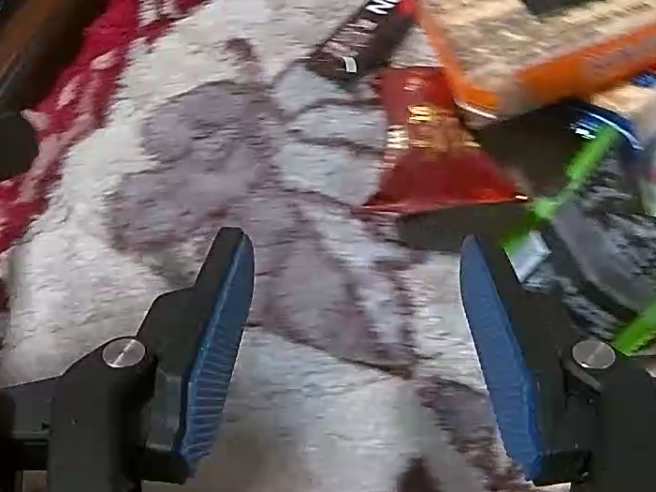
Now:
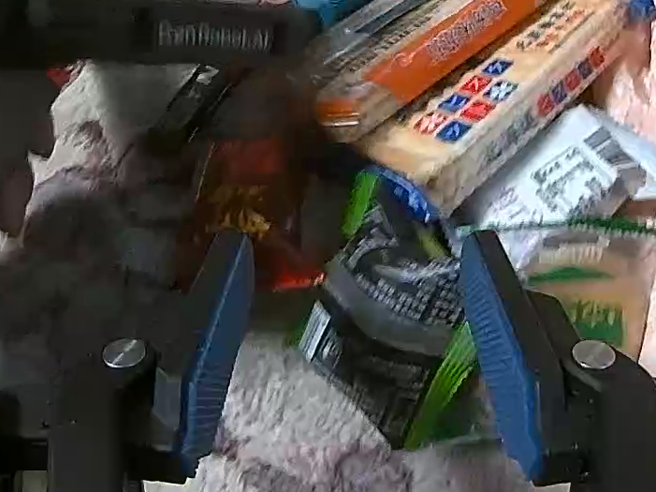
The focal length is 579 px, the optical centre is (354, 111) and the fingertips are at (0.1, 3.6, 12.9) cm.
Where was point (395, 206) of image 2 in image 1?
[623, 152]
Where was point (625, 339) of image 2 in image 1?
out of view
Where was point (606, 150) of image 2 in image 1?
out of view
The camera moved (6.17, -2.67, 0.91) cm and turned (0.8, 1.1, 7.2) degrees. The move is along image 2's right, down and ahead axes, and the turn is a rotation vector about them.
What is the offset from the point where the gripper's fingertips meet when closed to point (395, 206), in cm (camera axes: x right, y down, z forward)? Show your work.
Same point in image 1: (623, 152)
Lens distortion: too large to triangulate
Depth by eye: about 15.7 cm
Right of the camera = (x - centre x) * depth / focal length = (395 - 354) * 15.7 / 579 = 1.1 cm
Down from the camera = (y - centre y) * depth / focal length = (206 - 111) * 15.7 / 579 = 2.6 cm
Offset = (right, down, depth) - fingertips = (1.1, 2.6, 15.7) - (0.1, 3.6, 12.9) = (1.0, -1.0, 2.8) cm
Between the fingers? no
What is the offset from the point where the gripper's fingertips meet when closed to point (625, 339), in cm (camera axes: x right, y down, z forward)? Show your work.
Same point in image 1: out of view, so can't triangulate
Depth by eye: about 13.3 cm
Right of the camera: about 7.2 cm
Down from the camera: about 6.1 cm
Offset = (right, down, depth) - fingertips = (7.2, 6.1, 13.3) - (0.1, 3.6, 12.9) = (7.1, 2.5, 0.4) cm
Between the fingers? no
